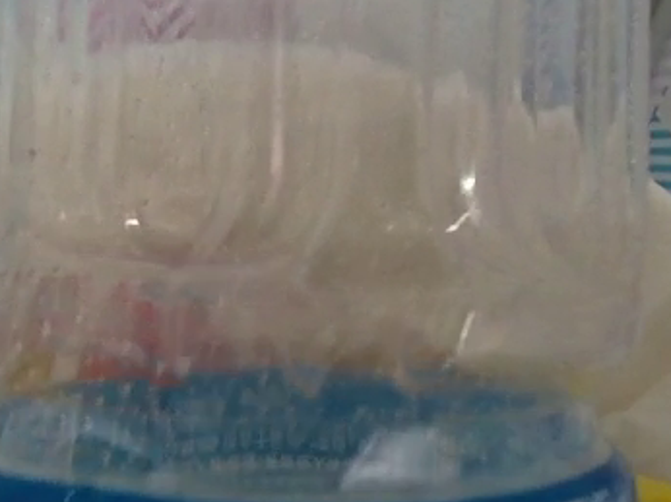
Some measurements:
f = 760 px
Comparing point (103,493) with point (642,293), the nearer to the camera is point (103,493).
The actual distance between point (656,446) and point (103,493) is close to 18cm.
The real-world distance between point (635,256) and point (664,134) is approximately 24cm.
